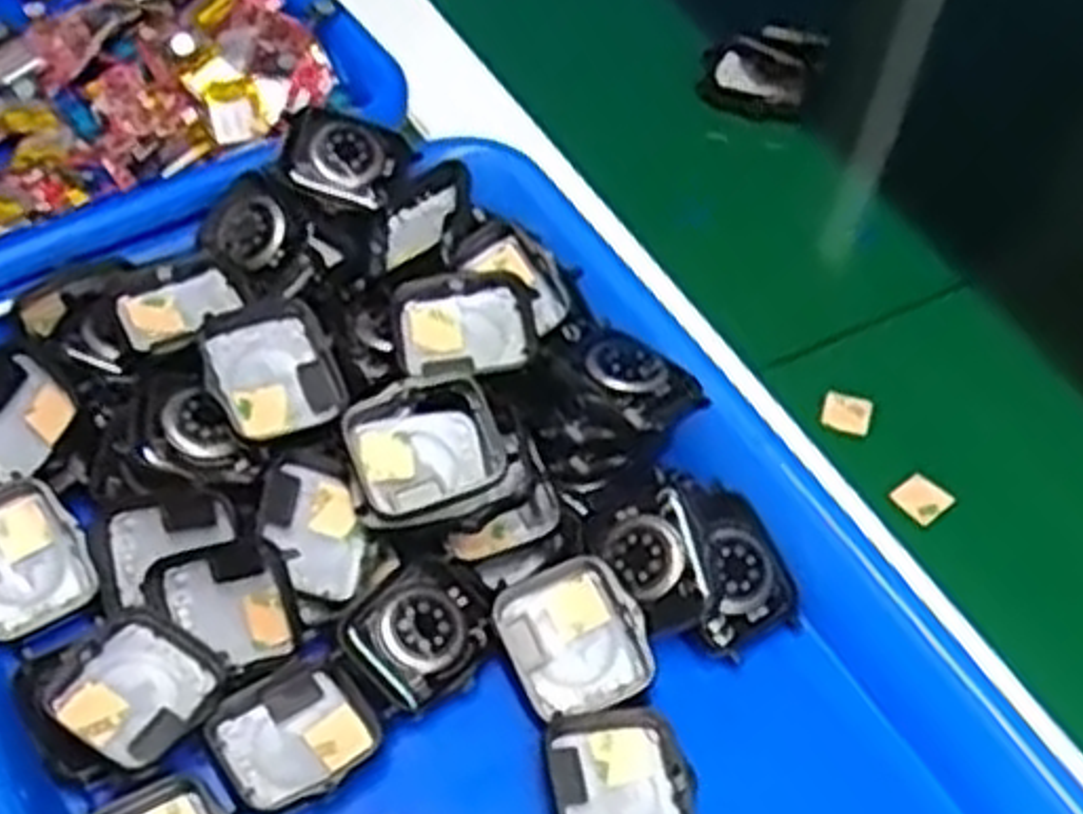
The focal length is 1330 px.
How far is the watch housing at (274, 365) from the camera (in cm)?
40.2
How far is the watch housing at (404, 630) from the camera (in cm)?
37.3
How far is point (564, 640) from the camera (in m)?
0.370
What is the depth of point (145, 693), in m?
0.357
